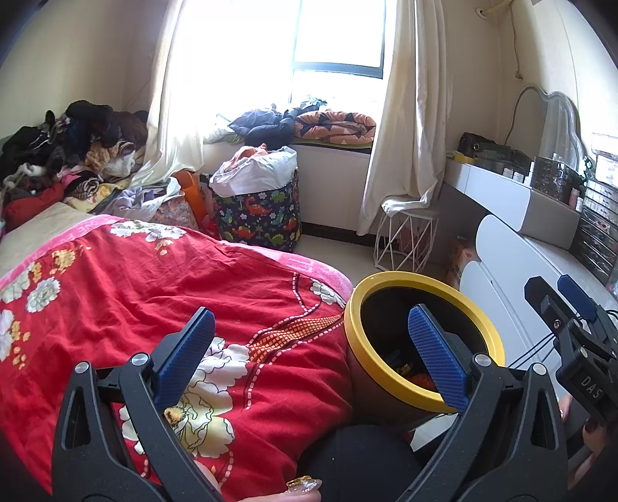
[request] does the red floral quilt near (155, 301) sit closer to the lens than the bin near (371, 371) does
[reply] no
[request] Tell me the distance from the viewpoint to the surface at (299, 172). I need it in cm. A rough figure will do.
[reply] 153 centimeters
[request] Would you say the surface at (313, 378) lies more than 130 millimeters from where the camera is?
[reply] yes
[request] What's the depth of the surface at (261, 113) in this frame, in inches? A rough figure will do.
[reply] 59 inches
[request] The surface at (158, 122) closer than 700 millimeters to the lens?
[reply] no
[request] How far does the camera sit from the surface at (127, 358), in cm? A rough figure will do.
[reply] 19 centimeters
